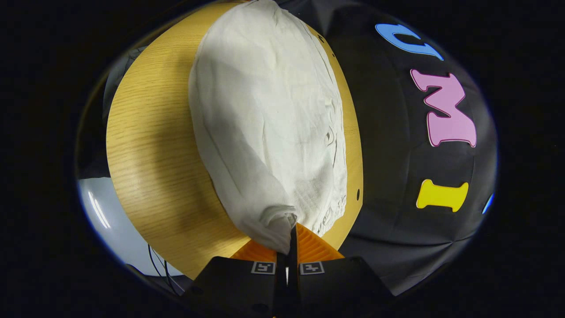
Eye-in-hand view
Camera-to-pixel (267,251) range in cm?
Answer: 8.9 centimetres
Camera-to-booth wall at (397,146) range in cm?
Answer: 56.3 centimetres
Camera-to-pixel (379,121) range in cm?
Answer: 59.9 centimetres
Camera-to-pixel (177,206) range in cm?
Answer: 8.8 centimetres
Camera-to-pixel (397,139) range in cm?
Answer: 55.8 centimetres
